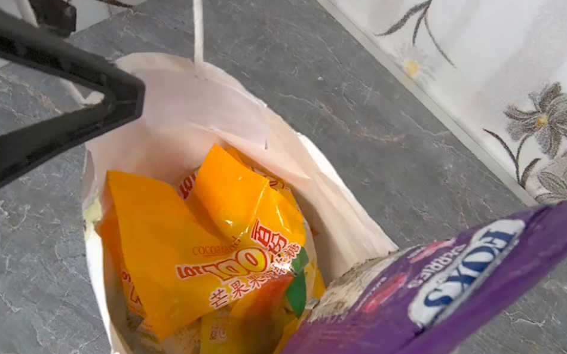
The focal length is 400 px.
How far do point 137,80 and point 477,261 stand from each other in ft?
0.46

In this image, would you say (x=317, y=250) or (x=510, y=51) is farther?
(x=510, y=51)

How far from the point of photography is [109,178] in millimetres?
235

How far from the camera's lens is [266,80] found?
0.56 m

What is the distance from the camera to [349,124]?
0.54 metres

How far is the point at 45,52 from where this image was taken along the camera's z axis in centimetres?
14.5

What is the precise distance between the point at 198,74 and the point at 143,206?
7.7 cm

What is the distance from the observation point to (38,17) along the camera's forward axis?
0.22 metres

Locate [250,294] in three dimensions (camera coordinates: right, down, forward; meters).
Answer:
(-0.018, 0.067, 0.242)

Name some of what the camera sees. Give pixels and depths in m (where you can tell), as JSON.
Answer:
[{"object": "yellow packet", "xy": [217, 257], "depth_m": 0.268}, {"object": "purple packet", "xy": [415, 320]}]

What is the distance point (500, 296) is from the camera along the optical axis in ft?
0.28

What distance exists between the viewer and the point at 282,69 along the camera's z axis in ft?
1.89

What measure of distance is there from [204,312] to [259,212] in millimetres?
74

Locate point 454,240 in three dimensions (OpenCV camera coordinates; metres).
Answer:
(0.047, 0.016, 0.105)

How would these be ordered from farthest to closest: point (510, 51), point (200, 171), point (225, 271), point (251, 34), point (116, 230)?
point (251, 34)
point (510, 51)
point (200, 171)
point (225, 271)
point (116, 230)

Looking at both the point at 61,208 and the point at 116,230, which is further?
the point at 61,208

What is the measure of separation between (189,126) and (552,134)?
45.6 cm

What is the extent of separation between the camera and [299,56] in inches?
23.23
